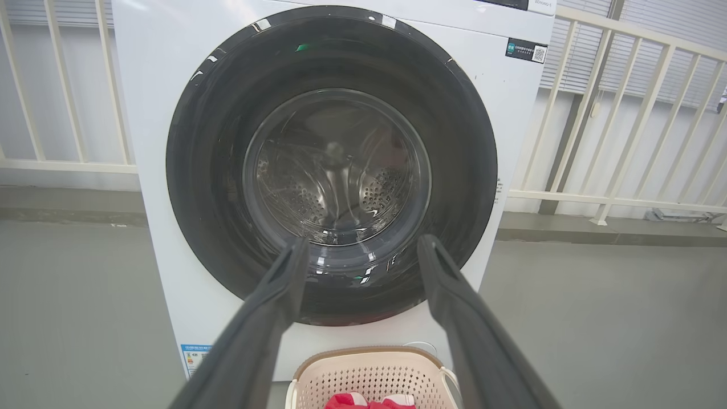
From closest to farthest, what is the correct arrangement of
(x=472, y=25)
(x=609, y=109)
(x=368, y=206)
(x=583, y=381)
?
(x=472, y=25) < (x=368, y=206) < (x=583, y=381) < (x=609, y=109)

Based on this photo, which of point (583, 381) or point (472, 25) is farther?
point (583, 381)

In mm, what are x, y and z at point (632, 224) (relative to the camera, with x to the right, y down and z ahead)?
(1542, 112, 1521)

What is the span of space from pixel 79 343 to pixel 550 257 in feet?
6.063

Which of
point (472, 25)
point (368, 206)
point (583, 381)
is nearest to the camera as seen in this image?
point (472, 25)

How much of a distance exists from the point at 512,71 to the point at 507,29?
52 mm

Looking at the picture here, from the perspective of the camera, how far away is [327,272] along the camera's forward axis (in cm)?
50.1

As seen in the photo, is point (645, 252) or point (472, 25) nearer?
point (472, 25)

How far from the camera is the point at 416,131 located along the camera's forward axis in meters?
0.428

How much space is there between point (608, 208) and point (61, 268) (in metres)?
2.333

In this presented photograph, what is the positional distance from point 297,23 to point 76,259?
1.028 metres

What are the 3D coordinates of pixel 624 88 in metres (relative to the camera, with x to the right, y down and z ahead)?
(1.230, -0.549, 1.272)

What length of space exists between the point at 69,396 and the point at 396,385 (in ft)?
2.107

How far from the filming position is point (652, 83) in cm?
126.6

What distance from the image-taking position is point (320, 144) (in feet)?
1.484

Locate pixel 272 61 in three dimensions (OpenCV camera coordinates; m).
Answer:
(-0.118, -0.185, 0.364)

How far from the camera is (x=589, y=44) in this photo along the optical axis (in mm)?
1227

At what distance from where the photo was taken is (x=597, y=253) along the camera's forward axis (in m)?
1.507

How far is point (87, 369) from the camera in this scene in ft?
1.746

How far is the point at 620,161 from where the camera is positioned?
1.399 meters

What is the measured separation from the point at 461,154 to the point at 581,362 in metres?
0.846

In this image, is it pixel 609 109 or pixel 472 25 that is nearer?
pixel 472 25

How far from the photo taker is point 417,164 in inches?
18.12
